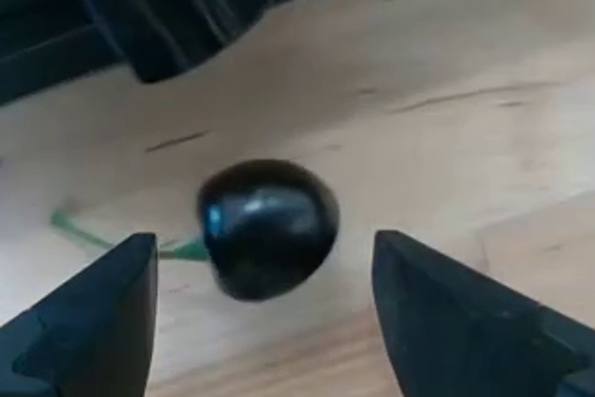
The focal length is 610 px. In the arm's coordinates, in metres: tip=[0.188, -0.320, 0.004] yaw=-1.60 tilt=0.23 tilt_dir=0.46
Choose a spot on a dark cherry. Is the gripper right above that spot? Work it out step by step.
Dark cherry: pixel (267, 208)
Spot straight below the gripper: (274, 257)
Offset right in the picture ≈ 0.000 m
Offset up in the picture ≈ 0.011 m
Picture right, in the arm's axes = (cos(yaw), sin(yaw)) = (cos(-1.60), sin(-1.60)) = (-0.029, -1.000)
Picture up, in the arm's axes = (-sin(yaw), cos(yaw)) = (1.000, -0.029)
Move = offset right × picture right + offset up × picture up = 0.000 × (-0.029, -1.000) + 0.011 × (1.000, -0.029) = (0.011, 0.000) m
New position = tip + move = (0.188, -0.320) + (0.011, 0.000) = (0.199, -0.320) m
Distance to move = √(0.011² + 0.000²) = 0.011 m
Lined up (within 0.02 m)? 0.011 < 0.02, so yes
